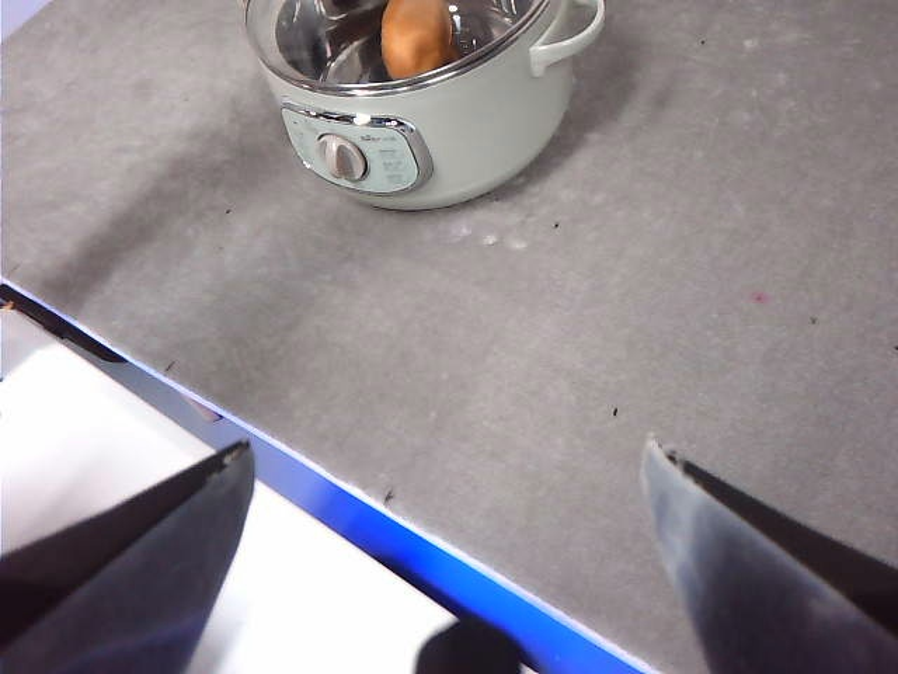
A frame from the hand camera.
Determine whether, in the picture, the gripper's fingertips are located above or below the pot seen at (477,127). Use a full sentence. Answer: In the picture, the gripper's fingertips are below the pot seen at (477,127).
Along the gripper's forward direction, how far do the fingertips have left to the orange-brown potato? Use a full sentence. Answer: Counting only the direction the gripper points, the orange-brown potato is ahead of the jaw tips by 0.431 m.
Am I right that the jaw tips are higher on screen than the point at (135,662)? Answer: Yes.
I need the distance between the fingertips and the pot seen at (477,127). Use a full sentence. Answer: The Euclidean distance from the gripper fingertips to the pot is 0.367 m.
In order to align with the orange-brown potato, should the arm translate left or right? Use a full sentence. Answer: To bring the tool in line with the orange-brown potato, nudge it left.
